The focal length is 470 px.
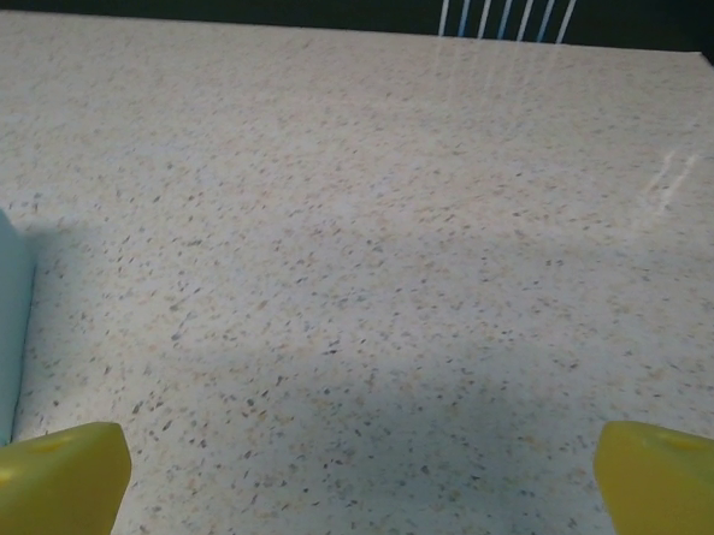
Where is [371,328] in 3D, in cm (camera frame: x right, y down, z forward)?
(0.7, 3.0, 22.8)

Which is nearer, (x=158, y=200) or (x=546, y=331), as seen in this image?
(x=546, y=331)

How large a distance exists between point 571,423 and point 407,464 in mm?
74

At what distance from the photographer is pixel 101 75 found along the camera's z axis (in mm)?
376

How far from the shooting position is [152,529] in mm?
168

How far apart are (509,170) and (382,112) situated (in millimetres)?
105

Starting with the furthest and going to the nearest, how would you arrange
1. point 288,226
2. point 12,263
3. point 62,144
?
1. point 62,144
2. point 288,226
3. point 12,263

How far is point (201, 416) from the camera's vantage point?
0.644 ft

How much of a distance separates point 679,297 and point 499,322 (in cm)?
10.2

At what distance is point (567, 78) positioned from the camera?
1.309ft

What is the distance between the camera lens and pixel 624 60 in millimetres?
426

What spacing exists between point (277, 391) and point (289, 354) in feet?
0.06

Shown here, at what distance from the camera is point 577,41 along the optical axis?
0.44 m

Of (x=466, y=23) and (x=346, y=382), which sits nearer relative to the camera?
(x=346, y=382)

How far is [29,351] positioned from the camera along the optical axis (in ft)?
0.70

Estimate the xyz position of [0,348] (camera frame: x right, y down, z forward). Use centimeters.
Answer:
(-14.8, 3.3, 19.2)

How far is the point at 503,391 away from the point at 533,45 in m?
0.36

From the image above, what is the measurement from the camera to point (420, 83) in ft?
1.26

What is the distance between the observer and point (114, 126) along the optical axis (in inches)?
12.98

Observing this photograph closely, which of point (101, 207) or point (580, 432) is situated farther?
point (101, 207)

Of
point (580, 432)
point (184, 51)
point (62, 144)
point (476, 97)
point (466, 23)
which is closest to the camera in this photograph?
point (580, 432)

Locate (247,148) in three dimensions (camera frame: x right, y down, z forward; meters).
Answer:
(-0.074, -0.081, 0.319)

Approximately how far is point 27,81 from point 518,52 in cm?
41.3
